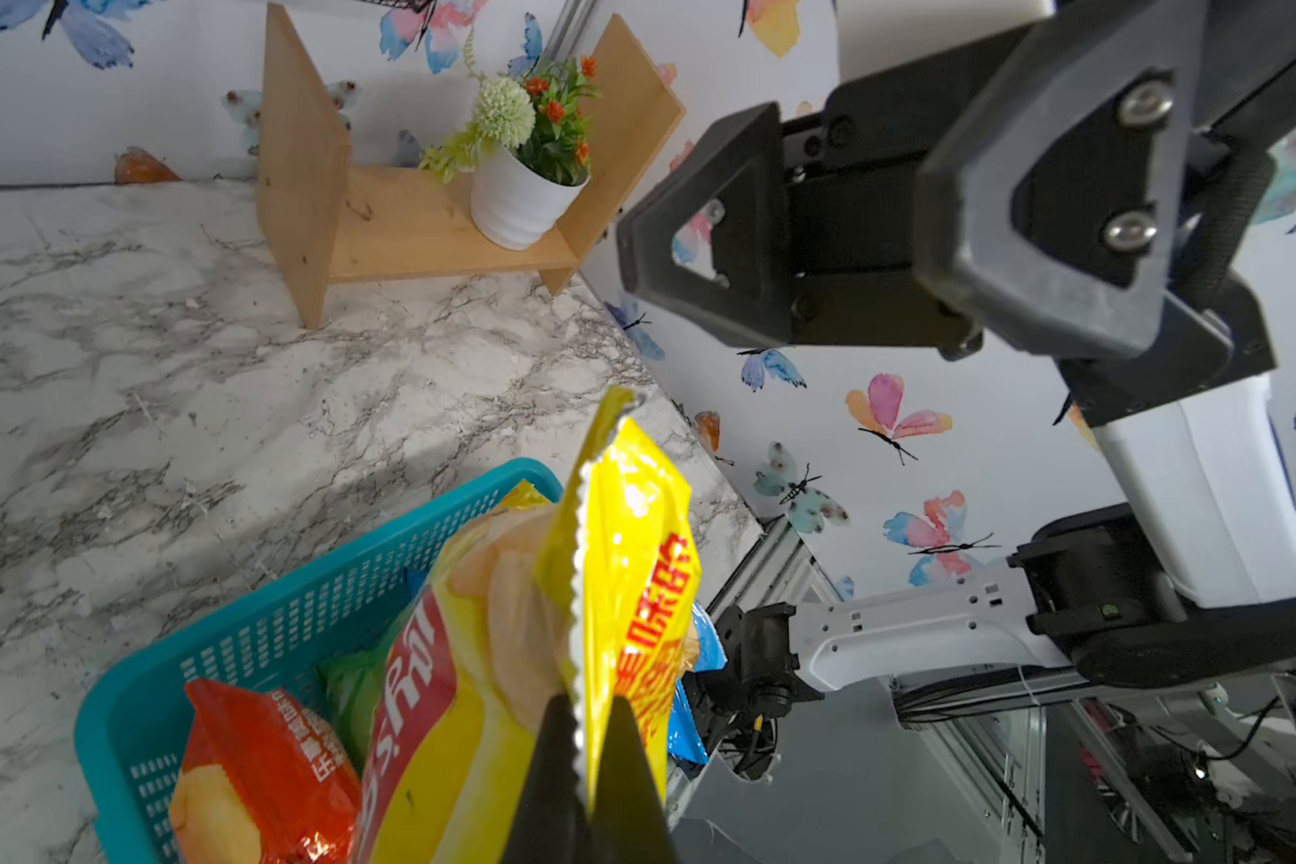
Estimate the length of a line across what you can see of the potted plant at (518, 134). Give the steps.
Physical span: about 14.6 cm
Edge pixels: (476, 106), (587, 180)
Span in pixels = sqrt((587 - 476)^2 + (180 - 106)^2) = 133 px
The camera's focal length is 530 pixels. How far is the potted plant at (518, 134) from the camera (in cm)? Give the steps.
Depth = focal length * physical span / span in pixels = 530 * 14.6 / 133 = 58.2 cm
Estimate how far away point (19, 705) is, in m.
0.334
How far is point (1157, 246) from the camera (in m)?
0.092
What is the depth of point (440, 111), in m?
0.756
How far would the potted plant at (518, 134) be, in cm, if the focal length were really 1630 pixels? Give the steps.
Depth = focal length * physical span / span in pixels = 1630 * 14.6 / 133 = 178.9 cm
